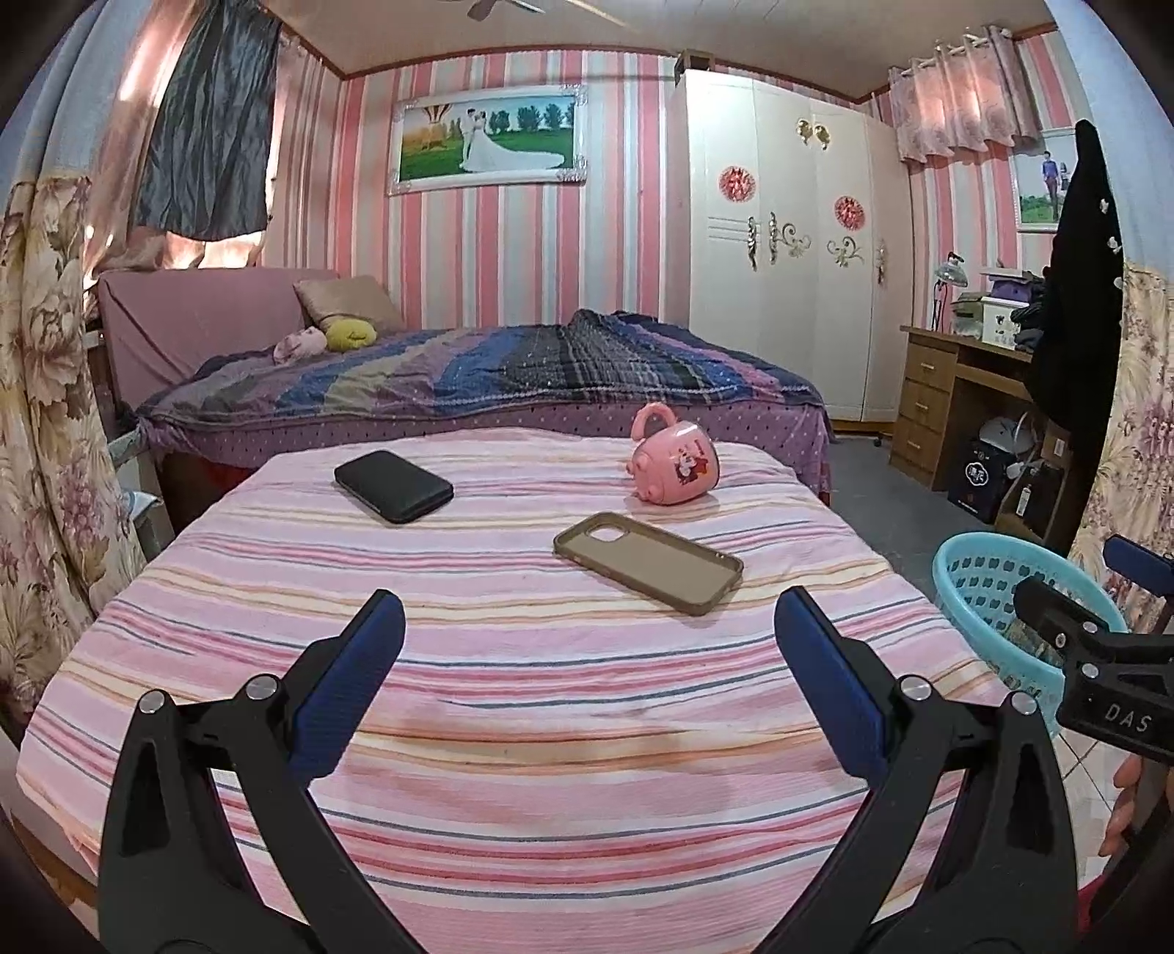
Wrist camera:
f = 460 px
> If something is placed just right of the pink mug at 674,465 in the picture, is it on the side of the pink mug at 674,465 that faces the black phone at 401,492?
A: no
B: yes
A
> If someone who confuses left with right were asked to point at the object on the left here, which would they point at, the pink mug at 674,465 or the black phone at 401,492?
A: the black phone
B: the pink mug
B
